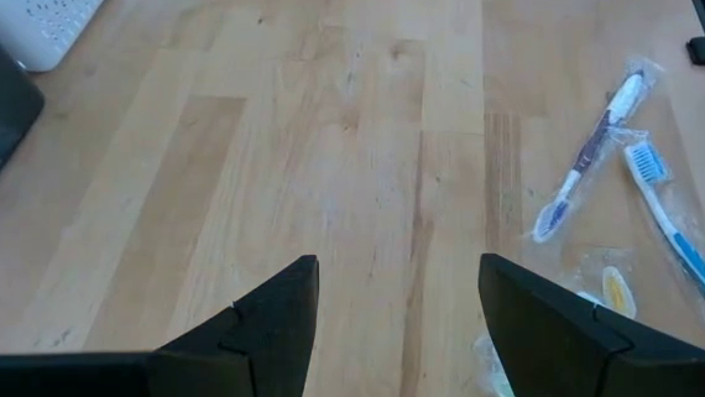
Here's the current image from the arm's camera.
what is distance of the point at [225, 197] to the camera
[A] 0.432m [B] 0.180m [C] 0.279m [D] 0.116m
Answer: C
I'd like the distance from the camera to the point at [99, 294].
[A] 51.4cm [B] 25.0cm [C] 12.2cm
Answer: B
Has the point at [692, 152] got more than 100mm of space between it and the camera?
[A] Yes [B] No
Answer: A
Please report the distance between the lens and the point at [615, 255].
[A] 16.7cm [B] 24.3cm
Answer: B
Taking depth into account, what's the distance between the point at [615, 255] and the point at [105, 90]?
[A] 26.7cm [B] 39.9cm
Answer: B
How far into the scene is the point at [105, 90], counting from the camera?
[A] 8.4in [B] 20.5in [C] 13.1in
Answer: C
